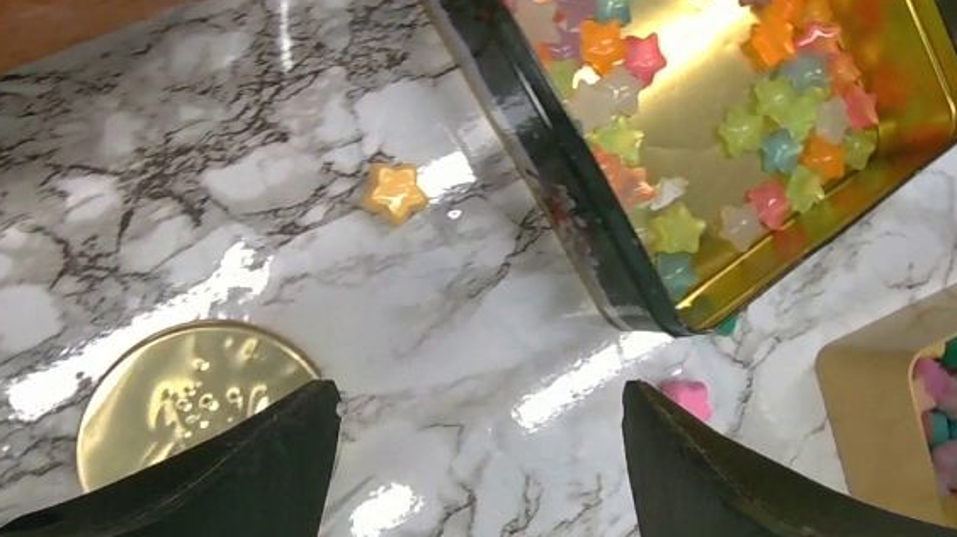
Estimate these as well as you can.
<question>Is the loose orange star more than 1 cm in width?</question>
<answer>Yes</answer>
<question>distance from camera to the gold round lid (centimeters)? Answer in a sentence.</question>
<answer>The camera is 22.0 cm from the gold round lid.</answer>
